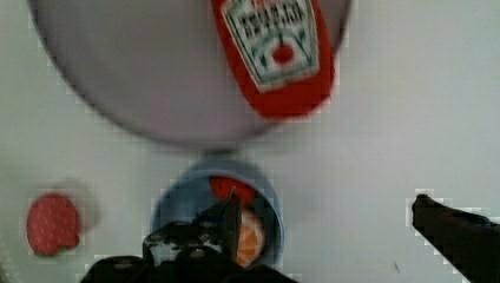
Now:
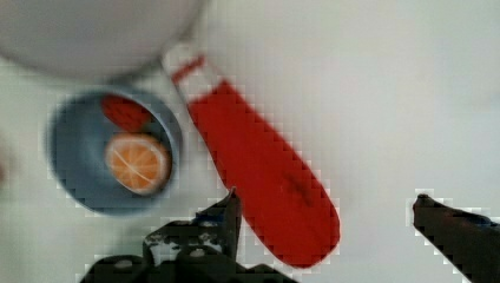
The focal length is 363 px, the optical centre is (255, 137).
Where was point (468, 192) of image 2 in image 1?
[345, 104]
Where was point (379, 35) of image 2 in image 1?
out of view
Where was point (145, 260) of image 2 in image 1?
on the gripper
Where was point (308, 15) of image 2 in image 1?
out of view
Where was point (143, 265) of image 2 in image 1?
on the gripper
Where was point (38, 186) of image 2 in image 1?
out of view
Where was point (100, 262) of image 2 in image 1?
on the gripper
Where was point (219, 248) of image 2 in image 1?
on the gripper
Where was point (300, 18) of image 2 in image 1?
out of view
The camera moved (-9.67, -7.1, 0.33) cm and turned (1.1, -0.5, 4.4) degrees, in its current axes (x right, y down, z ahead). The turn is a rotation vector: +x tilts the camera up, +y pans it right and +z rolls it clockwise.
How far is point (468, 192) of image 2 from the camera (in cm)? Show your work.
In image 1: (345, 104)
Lens distortion: small
Corrected for the turn = (345, 104) rotated by (-1.1, 0.5, -4.4) degrees = (346, 104)
Disparity in x = 346 − 468 = -122 px
Pixels from centre = 346 − 255 = 91 px
Depth = (focal length × move right − pixels from centre × move ahead) ÷ disparity = (363 × (-9.67) − 91 × 0.33) ÷ (-122) = (-3510.21 − 30.03) ÷ (-122) = -3540.24 ÷ (-122) = 29.0 cm
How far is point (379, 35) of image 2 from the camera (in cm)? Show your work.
In image 1: out of view, so can't triangulate
Estimated depth ≈ 29.9 cm
